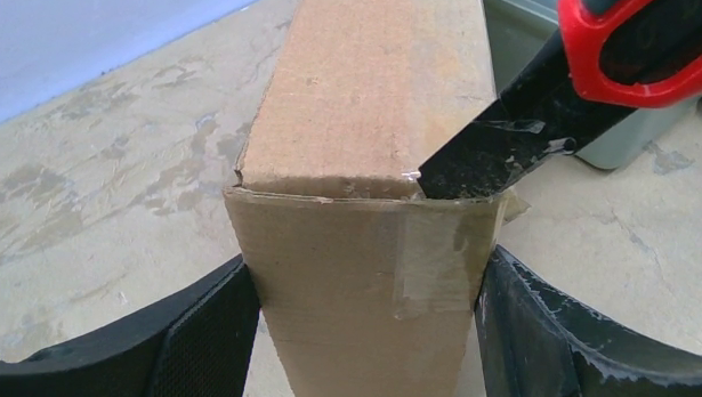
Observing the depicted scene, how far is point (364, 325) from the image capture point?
0.14 metres

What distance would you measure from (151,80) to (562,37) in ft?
1.53

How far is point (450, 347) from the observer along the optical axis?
0.15m

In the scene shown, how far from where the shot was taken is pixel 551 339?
8.7 cm

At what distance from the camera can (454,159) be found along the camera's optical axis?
98mm

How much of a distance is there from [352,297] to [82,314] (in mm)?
246

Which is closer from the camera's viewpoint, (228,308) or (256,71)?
(228,308)

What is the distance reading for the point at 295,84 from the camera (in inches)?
5.10

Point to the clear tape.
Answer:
[429,261]

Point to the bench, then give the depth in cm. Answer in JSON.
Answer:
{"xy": [81, 193], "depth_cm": 38.5}

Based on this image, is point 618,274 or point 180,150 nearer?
point 618,274

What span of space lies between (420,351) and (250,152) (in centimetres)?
8.2

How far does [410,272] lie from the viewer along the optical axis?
12.2 centimetres

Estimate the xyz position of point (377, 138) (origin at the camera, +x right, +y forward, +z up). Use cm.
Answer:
(0.6, 11.2, 1.4)

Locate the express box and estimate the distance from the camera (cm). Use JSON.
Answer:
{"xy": [389, 67], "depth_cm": 13.0}

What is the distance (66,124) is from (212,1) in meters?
0.22

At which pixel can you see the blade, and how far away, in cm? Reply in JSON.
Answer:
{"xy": [492, 153], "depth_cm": 9.4}

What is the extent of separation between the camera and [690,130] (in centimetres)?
34.7

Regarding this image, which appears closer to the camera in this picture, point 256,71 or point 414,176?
point 414,176

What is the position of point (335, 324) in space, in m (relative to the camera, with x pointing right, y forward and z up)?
(-0.004, 0.143, -0.036)

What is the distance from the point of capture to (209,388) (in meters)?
0.11
